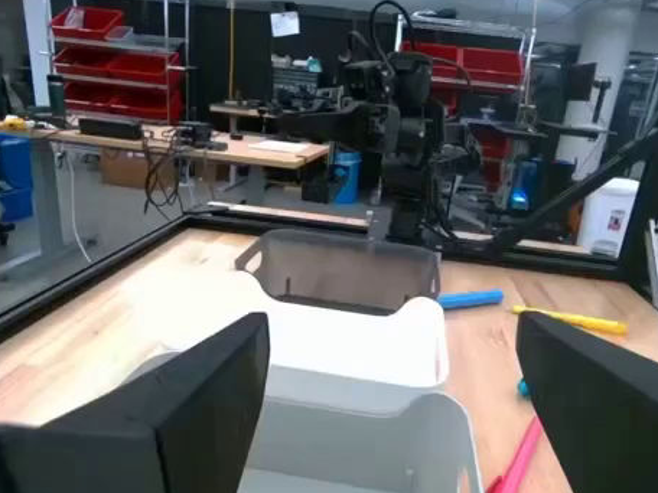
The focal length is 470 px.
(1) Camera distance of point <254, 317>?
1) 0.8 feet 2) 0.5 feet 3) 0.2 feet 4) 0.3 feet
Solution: 4) 0.3 feet
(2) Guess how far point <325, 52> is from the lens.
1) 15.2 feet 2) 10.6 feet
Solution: 1) 15.2 feet
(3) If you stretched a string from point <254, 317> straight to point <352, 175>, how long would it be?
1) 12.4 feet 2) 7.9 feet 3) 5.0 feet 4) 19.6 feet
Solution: 1) 12.4 feet
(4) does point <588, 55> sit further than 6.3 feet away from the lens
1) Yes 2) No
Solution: 1) Yes
